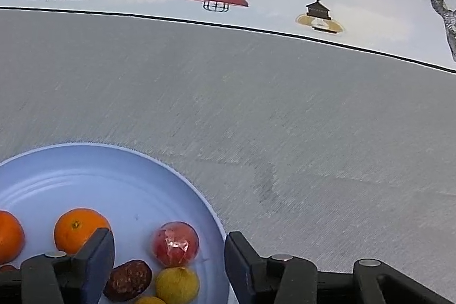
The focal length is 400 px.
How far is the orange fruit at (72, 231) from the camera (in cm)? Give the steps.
Physical size ~ 3.5 cm
Edge pixels: (54, 244), (98, 213)
Apparent size = sqrt((98 - 54)**2 + (244 - 213)**2) = 54 px
Depth = focal length * physical size / apparent size = 400 * 3.5 / 54 = 25.9 cm
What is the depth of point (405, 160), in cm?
32.0
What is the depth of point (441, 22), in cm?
47.1
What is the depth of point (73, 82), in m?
0.378
